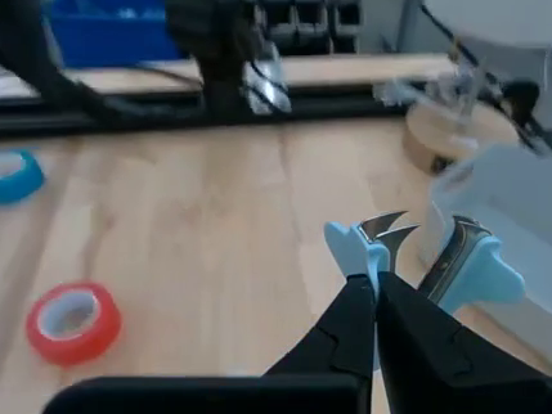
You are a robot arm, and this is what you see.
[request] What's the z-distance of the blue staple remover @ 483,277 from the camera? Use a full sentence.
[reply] The blue staple remover @ 483,277 is at a depth of 11.8 cm.
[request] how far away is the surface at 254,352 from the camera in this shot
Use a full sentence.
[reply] The surface at 254,352 appears at a camera distance of 33.0 cm.
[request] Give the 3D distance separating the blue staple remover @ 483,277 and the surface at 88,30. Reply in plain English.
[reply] Straight-line distance, the blue staple remover @ 483,277 to the surface at 88,30: 230.4 cm.
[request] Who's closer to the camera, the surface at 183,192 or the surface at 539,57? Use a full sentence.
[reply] Looking at the surface at 183,192 and the surface at 539,57, what sits nearer the lens is the surface at 183,192.
